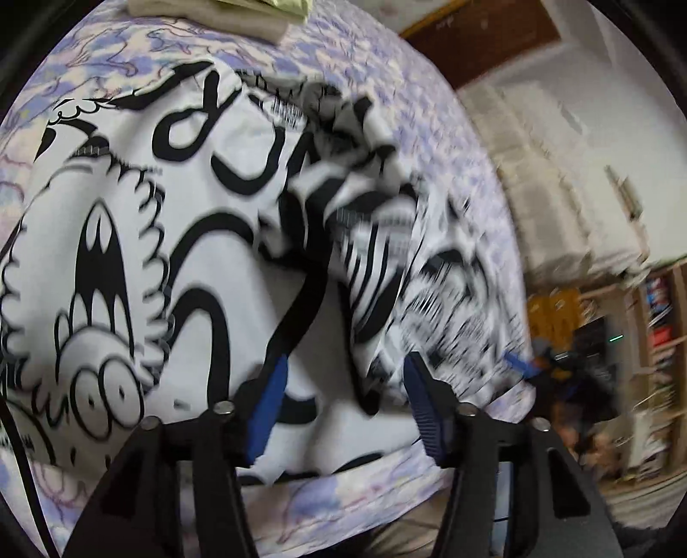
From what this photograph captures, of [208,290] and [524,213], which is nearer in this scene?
[208,290]

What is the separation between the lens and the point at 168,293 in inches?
4.48

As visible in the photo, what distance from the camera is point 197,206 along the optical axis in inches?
4.99

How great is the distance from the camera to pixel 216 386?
0.391ft

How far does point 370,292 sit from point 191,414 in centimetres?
11.1

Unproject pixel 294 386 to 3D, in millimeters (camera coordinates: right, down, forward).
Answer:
(-28, 57, 148)

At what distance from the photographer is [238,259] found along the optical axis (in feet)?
0.471

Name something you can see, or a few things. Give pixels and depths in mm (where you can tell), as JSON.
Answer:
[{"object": "lilac flowered bed sheet", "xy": [387, 65]}, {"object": "large white garment", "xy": [129, 258], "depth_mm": 100}]

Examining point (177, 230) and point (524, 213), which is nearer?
point (177, 230)

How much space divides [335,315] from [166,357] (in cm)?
11.0

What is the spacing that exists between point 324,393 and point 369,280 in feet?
0.266

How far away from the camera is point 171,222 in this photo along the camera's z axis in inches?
4.56

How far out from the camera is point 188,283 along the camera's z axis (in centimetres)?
12.2

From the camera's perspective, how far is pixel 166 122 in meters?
0.112

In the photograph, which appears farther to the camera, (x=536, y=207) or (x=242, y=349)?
(x=536, y=207)

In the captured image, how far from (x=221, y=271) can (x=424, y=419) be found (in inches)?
4.91

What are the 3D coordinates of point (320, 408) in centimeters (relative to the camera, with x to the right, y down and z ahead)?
(-1.4, 7.4, 15.5)

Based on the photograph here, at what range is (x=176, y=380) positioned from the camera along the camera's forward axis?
0.107m
